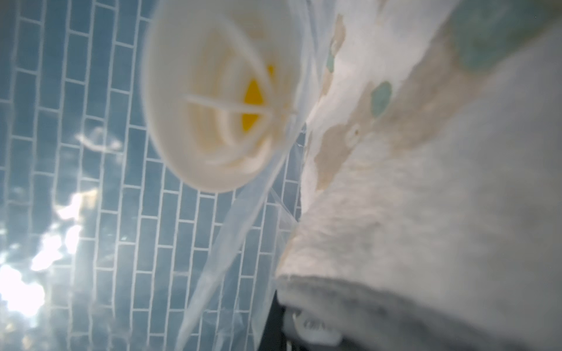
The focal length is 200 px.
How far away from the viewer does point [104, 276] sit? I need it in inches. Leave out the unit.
18.0

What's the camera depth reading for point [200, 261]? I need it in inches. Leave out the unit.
19.7

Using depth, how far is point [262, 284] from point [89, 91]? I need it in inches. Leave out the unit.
22.9

